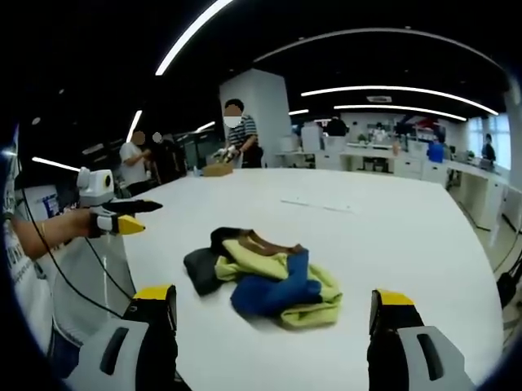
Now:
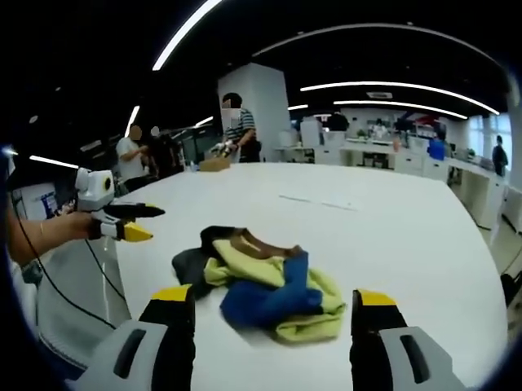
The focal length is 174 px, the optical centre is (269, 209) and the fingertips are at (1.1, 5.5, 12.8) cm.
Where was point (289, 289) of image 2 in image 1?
[292, 281]
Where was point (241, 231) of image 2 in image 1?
[248, 232]
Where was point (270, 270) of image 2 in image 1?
[275, 265]
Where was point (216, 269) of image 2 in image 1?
[227, 265]
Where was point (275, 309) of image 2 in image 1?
[279, 298]
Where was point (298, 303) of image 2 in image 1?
[300, 292]
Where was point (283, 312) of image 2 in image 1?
[287, 301]
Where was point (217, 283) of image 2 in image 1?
[227, 279]
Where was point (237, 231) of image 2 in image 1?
[244, 232]
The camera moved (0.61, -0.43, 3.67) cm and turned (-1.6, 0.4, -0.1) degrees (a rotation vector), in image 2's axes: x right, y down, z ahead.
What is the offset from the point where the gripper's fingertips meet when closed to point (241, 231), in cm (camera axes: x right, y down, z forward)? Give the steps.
Match in image 1: (248, 232)
Lens distortion: small
Corrected for the turn = (248, 232) rotated by (1.6, -0.4, 0.1) degrees = (247, 227)
Disparity in x = 247 - 241 = 6 px, too small to triangulate
Estimated depth: about 33.7 cm
Right of the camera = (x - centre x) * depth / focal length = (241 - 269) * 33.7 / 174 = -5.4 cm
Down from the camera = (y - centre y) * depth / focal length = (231 - 209) * 33.7 / 174 = 4.3 cm
Offset = (right, down, depth) - fingertips = (-5.4, 4.3, 33.7) - (1.1, 5.5, 12.8) = (-6.5, -1.2, 20.9) cm
Between the fingers? no
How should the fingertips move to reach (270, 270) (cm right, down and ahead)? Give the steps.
Match in image 1: (275, 265)
Lens distortion: too large to triangulate
Estimated depth: about 24.2 cm
Right of the camera: about 0.1 cm
Down from the camera: about 9.0 cm
Offset = (right, down, depth) - fingertips = (0.1, 9.0, 24.2) - (1.1, 5.5, 12.8) = (-1.0, 3.5, 11.4) cm
Between the fingers? no
